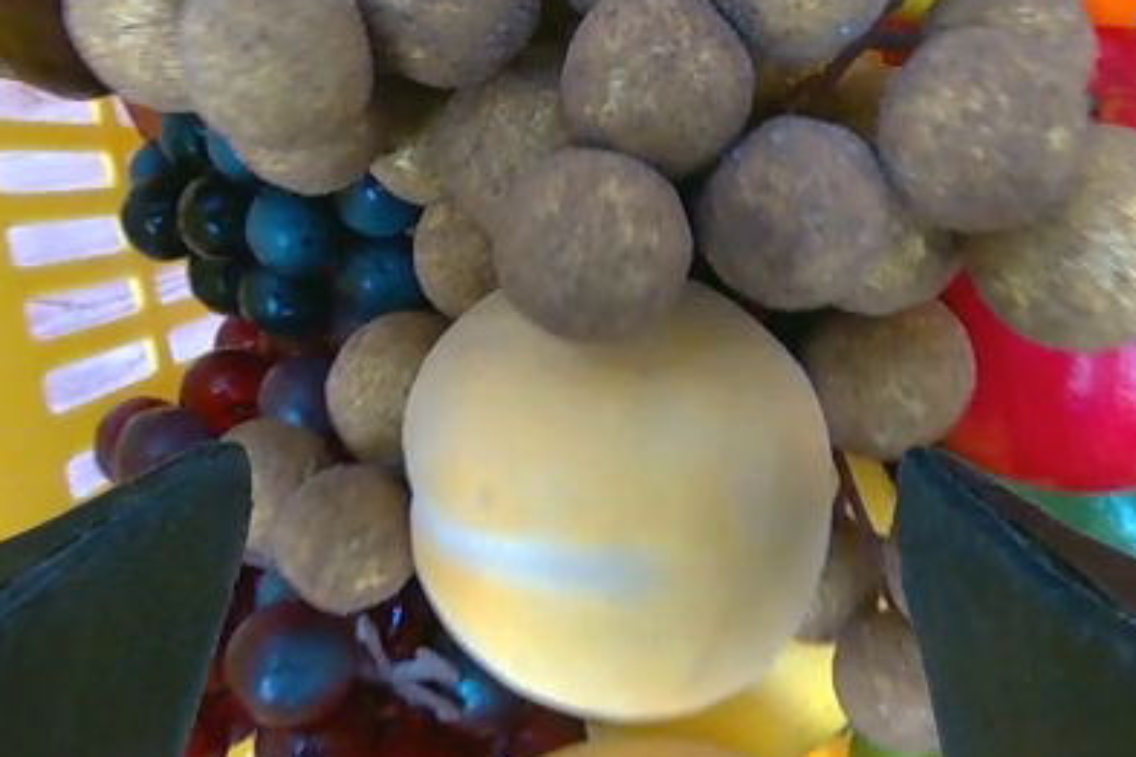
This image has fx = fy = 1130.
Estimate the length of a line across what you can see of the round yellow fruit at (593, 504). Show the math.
True size ≈ 5.7 cm
Opposite edges: (412, 513), (833, 494)
Size in the image = sqrt((833 - 412)^2 + (513 - 494)^2) = 421 px
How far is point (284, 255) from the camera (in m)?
0.208
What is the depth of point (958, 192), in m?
0.117
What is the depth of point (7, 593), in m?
0.094
